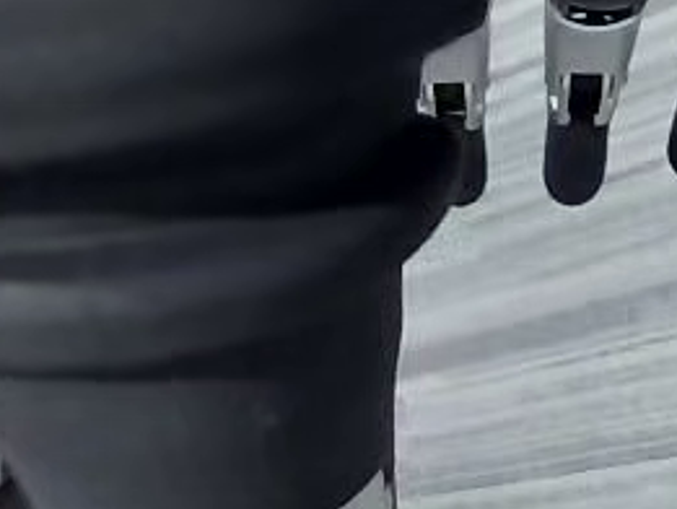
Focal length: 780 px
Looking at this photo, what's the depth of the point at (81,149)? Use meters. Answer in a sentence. The point at (81,149) lies at roughly 0.047 meters from the camera.
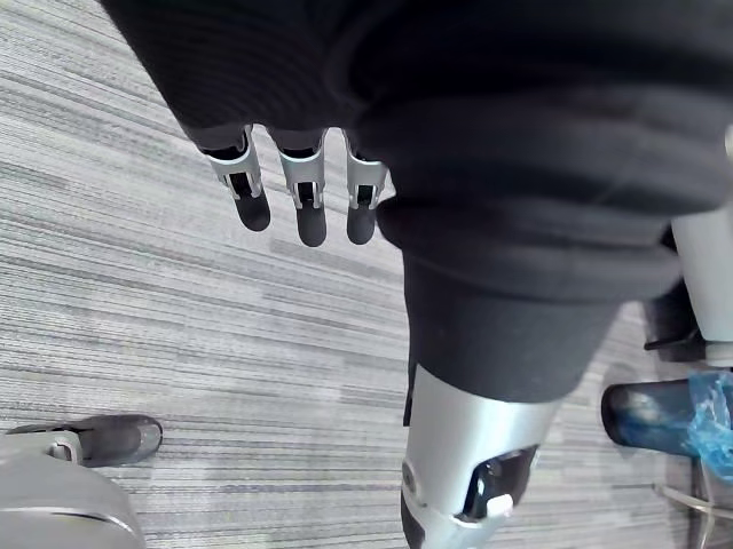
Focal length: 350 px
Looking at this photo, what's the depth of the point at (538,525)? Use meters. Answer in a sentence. The point at (538,525) lies at roughly 0.787 meters from the camera.
